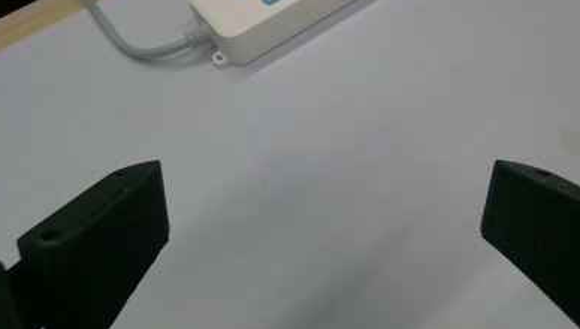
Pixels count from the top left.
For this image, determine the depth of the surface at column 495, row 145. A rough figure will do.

The z-distance from the camera to the surface at column 495, row 145 is 186 millimeters.

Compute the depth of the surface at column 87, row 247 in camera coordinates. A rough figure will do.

Along the camera's viewing axis, the surface at column 87, row 247 is 63 millimeters out.

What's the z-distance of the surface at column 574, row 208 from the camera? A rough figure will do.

The distance between the camera and the surface at column 574, row 208 comes out to 66 millimeters.

